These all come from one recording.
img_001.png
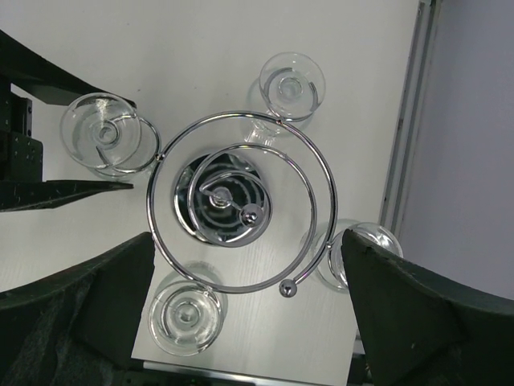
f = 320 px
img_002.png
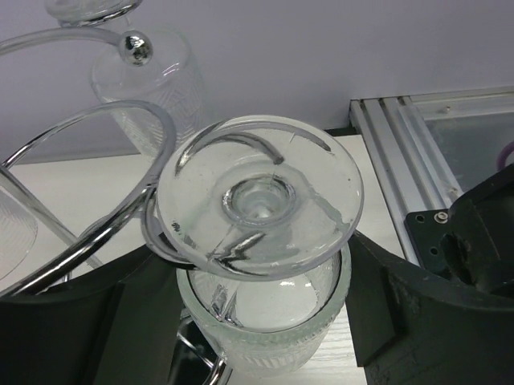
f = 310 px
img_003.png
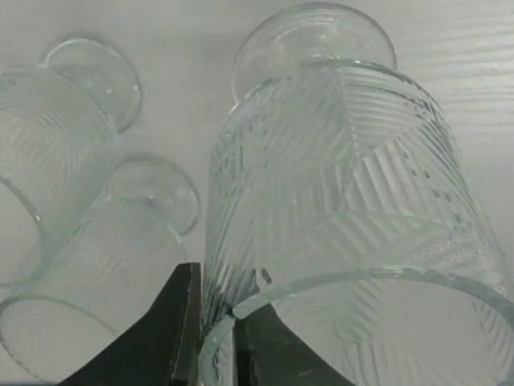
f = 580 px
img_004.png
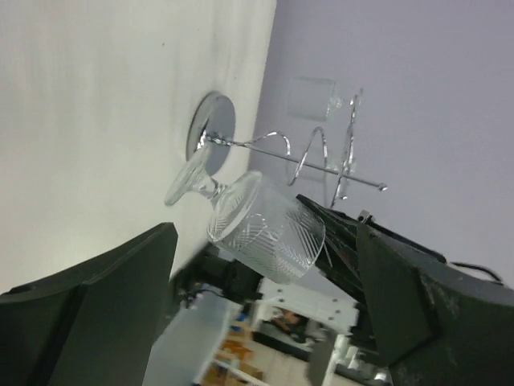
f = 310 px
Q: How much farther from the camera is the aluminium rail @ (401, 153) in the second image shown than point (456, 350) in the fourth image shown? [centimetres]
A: 35
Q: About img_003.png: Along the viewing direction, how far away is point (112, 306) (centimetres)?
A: 23
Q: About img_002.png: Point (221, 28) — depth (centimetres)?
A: 40
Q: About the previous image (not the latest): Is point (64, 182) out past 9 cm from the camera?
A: yes
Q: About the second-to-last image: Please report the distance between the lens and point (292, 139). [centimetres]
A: 14
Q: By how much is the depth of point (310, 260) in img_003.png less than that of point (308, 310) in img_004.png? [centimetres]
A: 49
